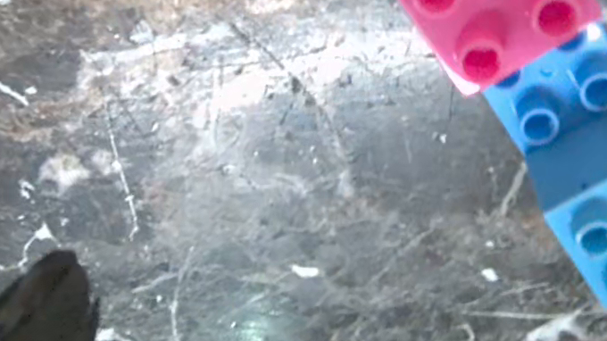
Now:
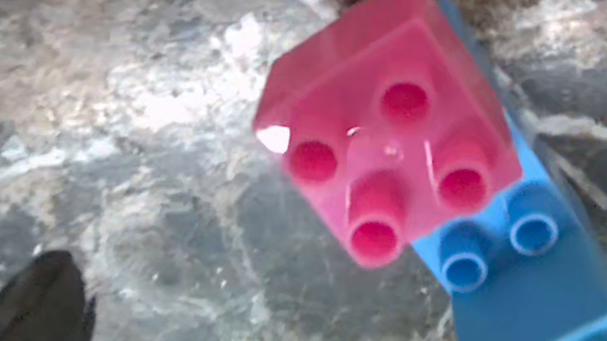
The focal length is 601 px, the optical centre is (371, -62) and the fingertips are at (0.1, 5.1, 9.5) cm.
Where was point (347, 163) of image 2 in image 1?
out of view
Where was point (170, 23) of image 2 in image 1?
out of view
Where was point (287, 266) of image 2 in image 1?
[372, 145]
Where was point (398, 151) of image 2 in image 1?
out of view
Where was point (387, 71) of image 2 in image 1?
out of view
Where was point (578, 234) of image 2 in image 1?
out of view
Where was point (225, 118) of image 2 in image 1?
[325, 4]
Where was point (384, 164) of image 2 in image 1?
[489, 4]
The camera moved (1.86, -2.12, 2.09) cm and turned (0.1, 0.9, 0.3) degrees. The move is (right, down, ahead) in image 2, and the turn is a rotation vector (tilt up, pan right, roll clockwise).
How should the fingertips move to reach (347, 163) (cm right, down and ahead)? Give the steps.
In image 1: out of view, so can't triangulate
Depth by eye ≈ 9.2 cm
Right of the camera ≈ -0.4 cm
Down from the camera ≈ 3.2 cm
Offset = (right, down, depth) - fingertips = (-0.4, 3.2, 9.2) - (0.1, 5.1, 9.5) = (-0.5, -1.9, -0.3) cm
Between the fingers? no
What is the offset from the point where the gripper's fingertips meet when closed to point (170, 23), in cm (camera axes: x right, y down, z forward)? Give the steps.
In image 1: out of view, so can't triangulate
Depth by eye ≈ 12.9 cm
Right of the camera = (x - centre x) * depth / focal length = (170 - 371) * 12.9 / 601 = -4.3 cm
Down from the camera = (y - centre y) * depth / focal length = (23 - (-62)) * 12.9 / 601 = 1.8 cm
Offset = (right, down, depth) - fingertips = (-4.3, 1.8, 12.9) - (0.1, 5.1, 9.5) = (-4.4, -3.3, 3.4) cm
Between the fingers? no
